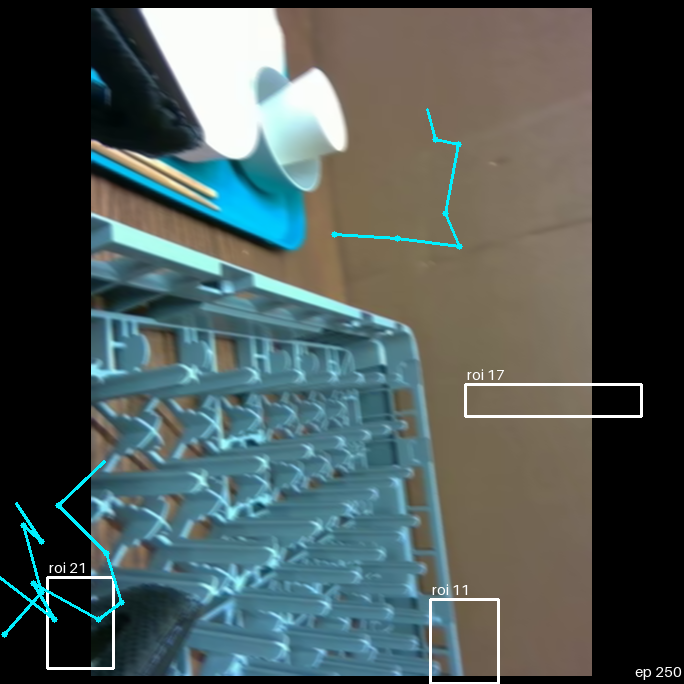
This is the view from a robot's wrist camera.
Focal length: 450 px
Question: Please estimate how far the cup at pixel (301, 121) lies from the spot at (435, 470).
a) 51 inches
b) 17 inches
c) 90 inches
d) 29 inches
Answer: b

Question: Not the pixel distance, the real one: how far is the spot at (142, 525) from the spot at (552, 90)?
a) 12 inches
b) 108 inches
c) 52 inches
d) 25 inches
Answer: d

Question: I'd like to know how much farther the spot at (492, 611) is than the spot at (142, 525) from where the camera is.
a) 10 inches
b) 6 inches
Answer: a

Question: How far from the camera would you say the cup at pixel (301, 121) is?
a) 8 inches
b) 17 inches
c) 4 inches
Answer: b

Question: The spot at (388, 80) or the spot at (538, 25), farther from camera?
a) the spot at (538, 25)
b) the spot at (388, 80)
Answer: b

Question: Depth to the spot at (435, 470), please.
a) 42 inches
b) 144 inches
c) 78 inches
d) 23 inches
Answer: d

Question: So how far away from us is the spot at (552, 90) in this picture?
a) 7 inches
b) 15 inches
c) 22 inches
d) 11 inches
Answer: c

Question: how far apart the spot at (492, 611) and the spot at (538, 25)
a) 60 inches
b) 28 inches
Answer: b

